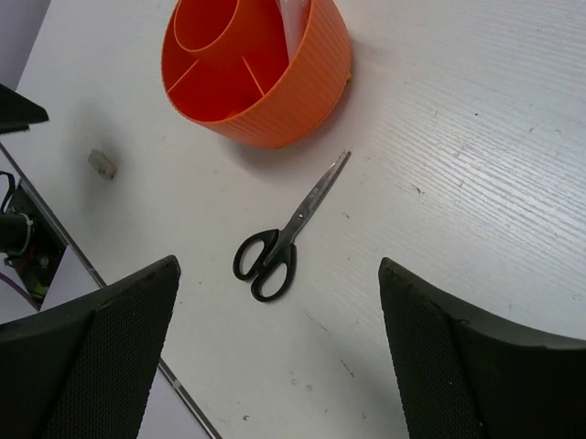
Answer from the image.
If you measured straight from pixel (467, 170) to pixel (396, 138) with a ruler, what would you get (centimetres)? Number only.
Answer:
6.2
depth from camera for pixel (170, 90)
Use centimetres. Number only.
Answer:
29.5
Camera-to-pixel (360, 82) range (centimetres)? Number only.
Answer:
31.5
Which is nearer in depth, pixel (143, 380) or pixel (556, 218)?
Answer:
pixel (143, 380)
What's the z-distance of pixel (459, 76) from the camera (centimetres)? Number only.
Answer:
27.3
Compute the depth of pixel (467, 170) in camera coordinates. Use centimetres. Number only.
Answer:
26.3
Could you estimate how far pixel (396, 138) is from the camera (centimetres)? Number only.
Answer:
29.3
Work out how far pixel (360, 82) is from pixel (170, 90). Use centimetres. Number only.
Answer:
16.2
